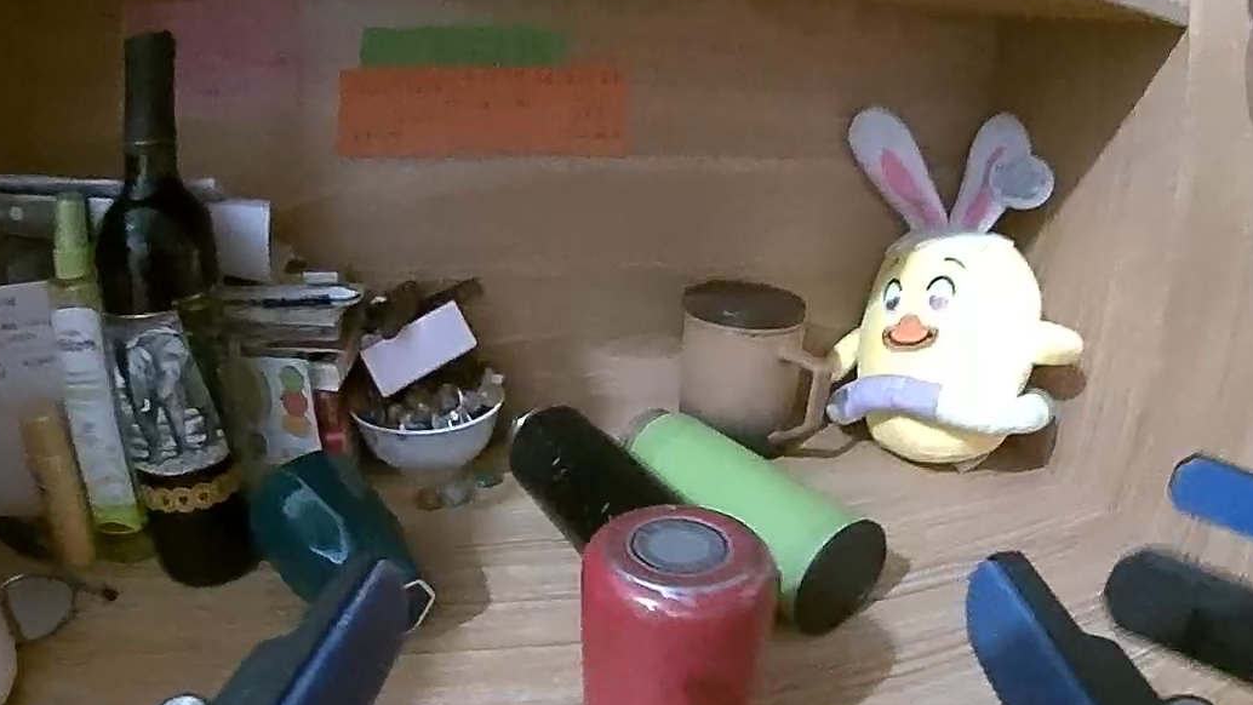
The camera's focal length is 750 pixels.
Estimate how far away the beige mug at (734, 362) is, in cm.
53.2
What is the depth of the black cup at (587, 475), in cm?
42.5
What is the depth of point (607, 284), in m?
0.557
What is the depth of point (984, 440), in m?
0.500
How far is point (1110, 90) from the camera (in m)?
0.448
